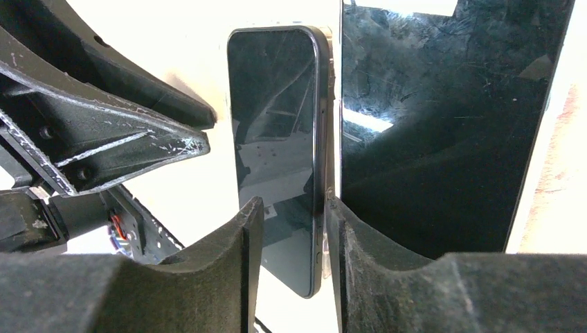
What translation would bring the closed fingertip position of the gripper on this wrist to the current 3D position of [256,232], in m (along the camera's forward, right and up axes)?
(-0.032, -0.015, -0.009)

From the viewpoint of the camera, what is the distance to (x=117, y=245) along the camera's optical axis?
0.489m

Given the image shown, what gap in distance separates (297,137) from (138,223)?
0.324 meters

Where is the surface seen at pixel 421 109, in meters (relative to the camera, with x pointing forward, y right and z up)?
(0.111, 0.045, 0.023)

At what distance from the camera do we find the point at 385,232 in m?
0.140

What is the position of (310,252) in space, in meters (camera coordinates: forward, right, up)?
(0.164, 0.006, -0.044)

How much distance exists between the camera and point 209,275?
5.8cm

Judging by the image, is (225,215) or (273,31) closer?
(273,31)

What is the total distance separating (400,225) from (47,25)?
21.0 cm

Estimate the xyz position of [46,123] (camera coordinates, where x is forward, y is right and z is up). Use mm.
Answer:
(156, -133, 25)

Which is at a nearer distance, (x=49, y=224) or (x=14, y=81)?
(x=14, y=81)

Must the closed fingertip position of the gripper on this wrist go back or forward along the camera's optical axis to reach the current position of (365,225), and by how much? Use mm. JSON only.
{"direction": "back", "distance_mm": 47}

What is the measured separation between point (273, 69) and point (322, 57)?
0.029m

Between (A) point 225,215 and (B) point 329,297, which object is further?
(A) point 225,215

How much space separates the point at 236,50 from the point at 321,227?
10.4 centimetres

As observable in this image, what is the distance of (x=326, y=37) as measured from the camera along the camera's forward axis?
134 millimetres

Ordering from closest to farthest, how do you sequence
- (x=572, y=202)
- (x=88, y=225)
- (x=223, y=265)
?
(x=223, y=265)
(x=572, y=202)
(x=88, y=225)

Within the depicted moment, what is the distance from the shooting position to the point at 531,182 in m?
0.102

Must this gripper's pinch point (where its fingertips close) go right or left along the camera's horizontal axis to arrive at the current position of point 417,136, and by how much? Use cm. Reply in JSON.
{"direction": "right", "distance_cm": 4.7}

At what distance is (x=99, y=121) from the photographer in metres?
0.162

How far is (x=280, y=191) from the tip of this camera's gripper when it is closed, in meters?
0.021

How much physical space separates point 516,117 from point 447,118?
0.066ft

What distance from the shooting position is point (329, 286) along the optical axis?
196 mm

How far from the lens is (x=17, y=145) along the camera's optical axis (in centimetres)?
15.0

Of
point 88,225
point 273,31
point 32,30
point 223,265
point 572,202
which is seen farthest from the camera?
point 88,225

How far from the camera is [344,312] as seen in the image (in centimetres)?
9.4

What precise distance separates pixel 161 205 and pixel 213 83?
0.193 meters
